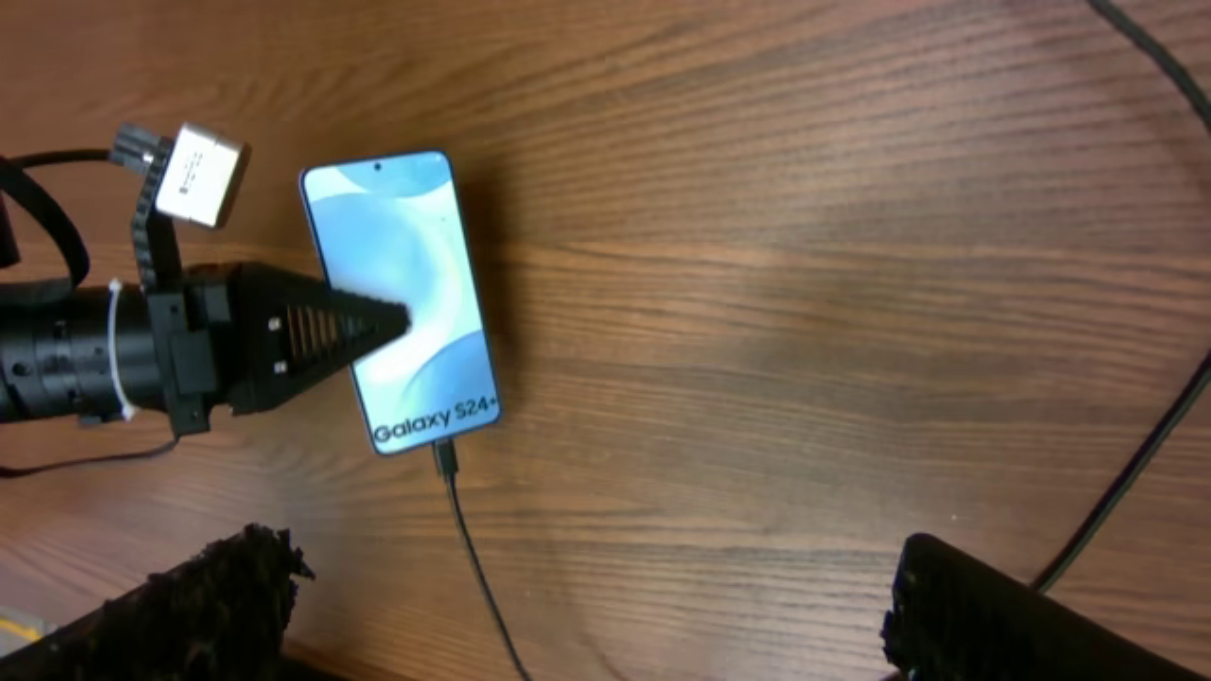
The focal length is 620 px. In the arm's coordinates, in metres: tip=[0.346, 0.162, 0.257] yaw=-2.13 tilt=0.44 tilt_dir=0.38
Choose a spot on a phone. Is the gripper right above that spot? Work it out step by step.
Phone: pixel (381, 201)
Where the gripper would land: (773, 323)
Gap right in the picture ~ -0.189 m
Gap up in the picture ~ 0.064 m
Picture right, in the arm's axes = (cos(yaw), sin(yaw)) = (cos(-2.13), sin(-2.13)) = (-0.531, -0.848)
Picture up, in the arm's axes = (-sin(yaw), cos(yaw)) = (0.848, -0.531)
Move = gap right * picture right + gap up * picture up = -0.189 * (-0.531, -0.848) + 0.064 * (0.848, -0.531) = (0.155, 0.126) m
New position = tip + move = (0.346, 0.162) + (0.155, 0.126) = (0.501, 0.288) m
Length of the move = sqrt(0.155**2 + 0.126**2) = 0.200 m
Lined up (within 0.02 m)? 0.200 >= 0.02, so no
